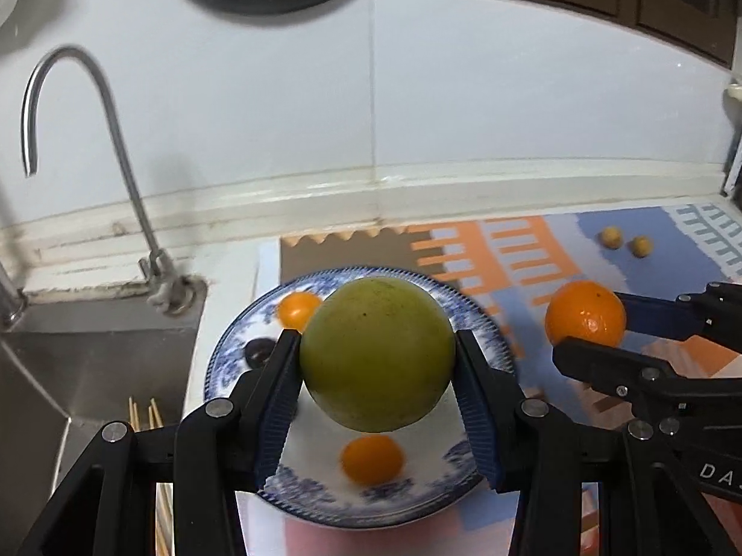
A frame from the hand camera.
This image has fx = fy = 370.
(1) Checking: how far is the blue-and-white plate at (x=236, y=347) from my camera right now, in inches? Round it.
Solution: 10 inches
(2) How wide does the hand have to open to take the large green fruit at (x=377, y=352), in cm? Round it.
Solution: 4 centimetres
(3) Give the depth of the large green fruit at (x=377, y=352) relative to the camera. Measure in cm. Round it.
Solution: 9 centimetres
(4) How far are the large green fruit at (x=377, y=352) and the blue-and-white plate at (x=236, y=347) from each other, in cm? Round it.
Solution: 20 centimetres
